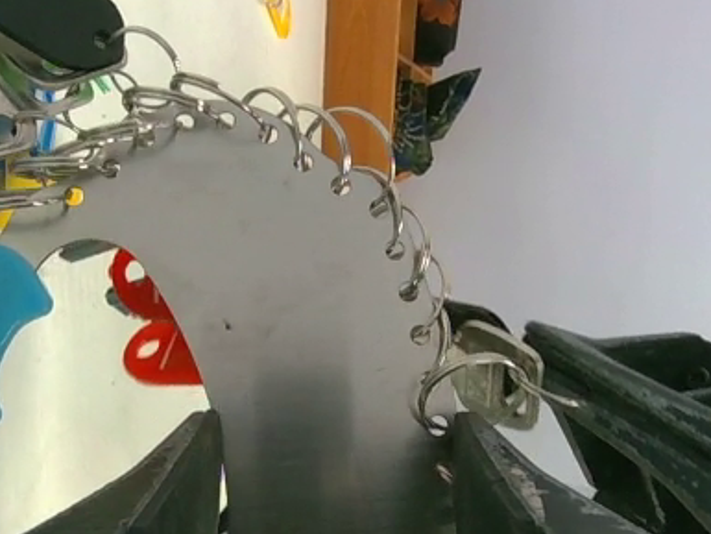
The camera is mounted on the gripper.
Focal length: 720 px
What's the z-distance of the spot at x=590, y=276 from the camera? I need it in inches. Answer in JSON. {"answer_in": 29.8}
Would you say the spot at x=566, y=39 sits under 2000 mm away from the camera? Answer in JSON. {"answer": true}
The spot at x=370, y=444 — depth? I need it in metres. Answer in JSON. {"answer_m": 0.138}
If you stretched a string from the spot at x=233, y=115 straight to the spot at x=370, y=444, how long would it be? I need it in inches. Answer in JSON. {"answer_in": 2.7}
